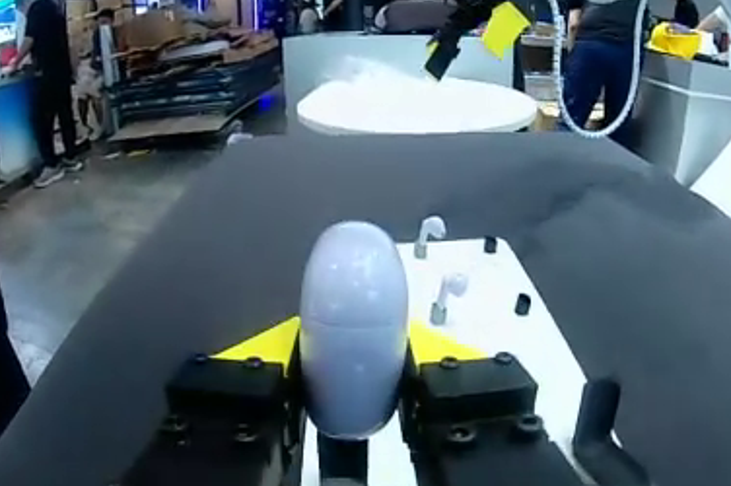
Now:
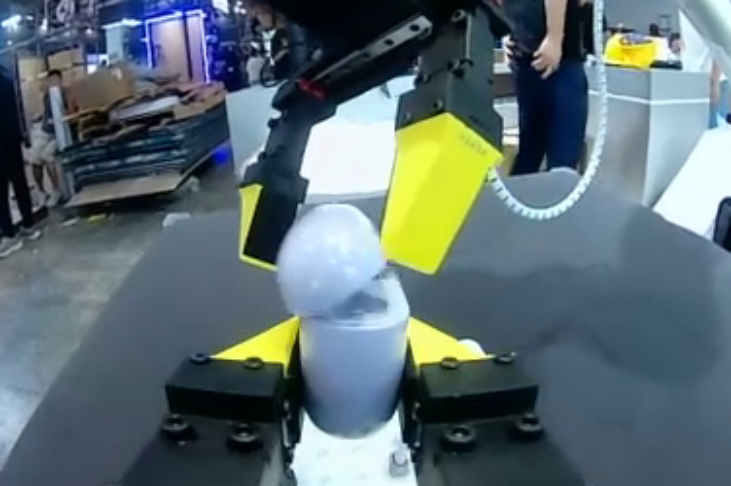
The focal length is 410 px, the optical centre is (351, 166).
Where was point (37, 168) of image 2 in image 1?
[83, 102]
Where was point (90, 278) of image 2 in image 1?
[130, 210]
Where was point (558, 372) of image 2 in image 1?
[571, 275]
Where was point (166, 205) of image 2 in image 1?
[209, 144]
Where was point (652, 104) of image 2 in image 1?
[690, 94]
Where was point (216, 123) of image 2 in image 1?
[265, 69]
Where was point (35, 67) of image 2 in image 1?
[83, 7]
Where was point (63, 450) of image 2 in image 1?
[141, 311]
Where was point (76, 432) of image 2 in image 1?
[155, 297]
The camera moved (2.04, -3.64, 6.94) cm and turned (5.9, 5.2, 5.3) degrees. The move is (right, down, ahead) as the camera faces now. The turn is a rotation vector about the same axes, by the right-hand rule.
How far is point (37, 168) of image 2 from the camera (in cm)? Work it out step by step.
In image 1: (83, 102)
Lens distortion: too large to triangulate
Estimated depth ≈ 259.9 cm
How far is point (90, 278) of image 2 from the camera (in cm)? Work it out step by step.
In image 1: (130, 210)
Lens distortion: too large to triangulate
Estimated depth ≈ 168.0 cm
